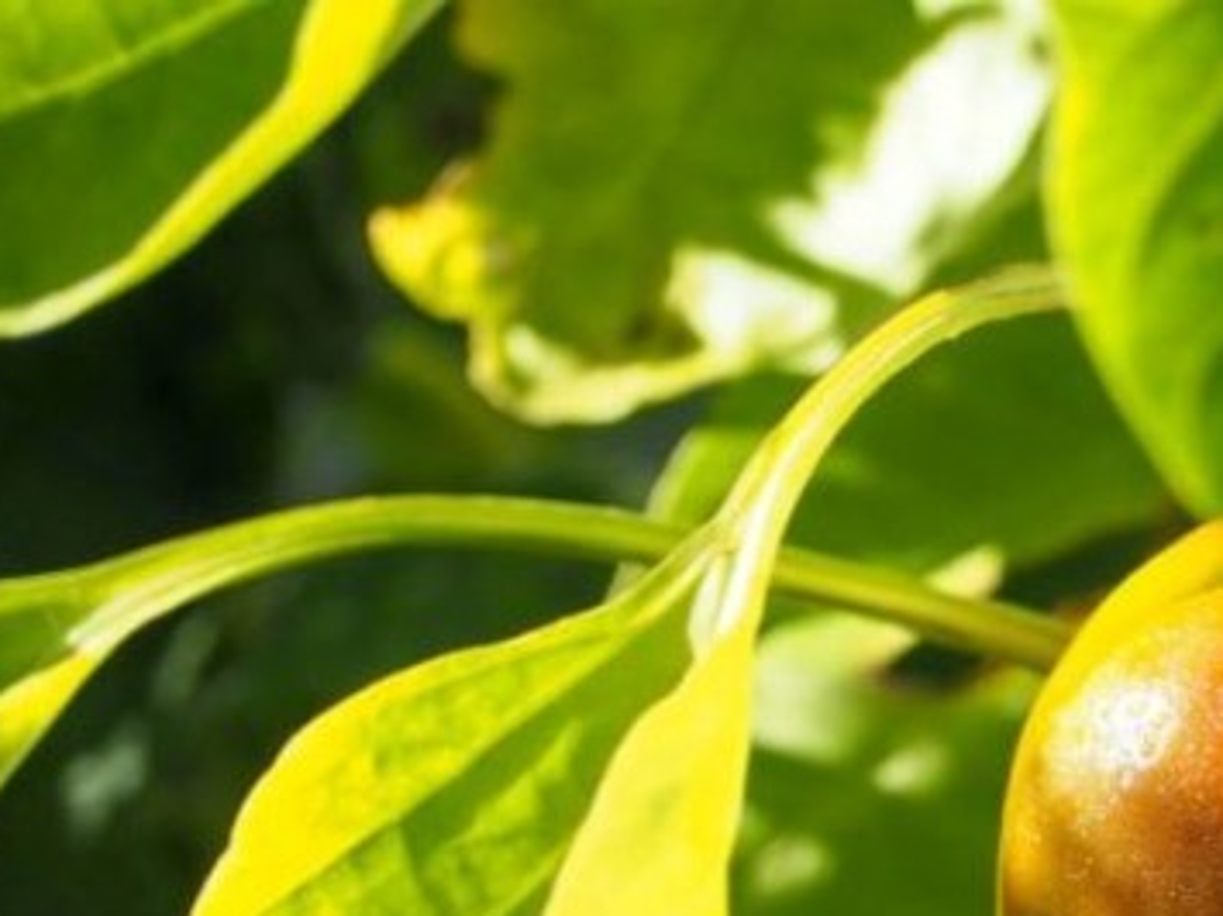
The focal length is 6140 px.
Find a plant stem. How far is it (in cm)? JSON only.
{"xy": [546, 538], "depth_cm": 43.7}
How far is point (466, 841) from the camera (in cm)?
41.5
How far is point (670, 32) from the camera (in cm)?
52.0
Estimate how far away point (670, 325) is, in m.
0.513
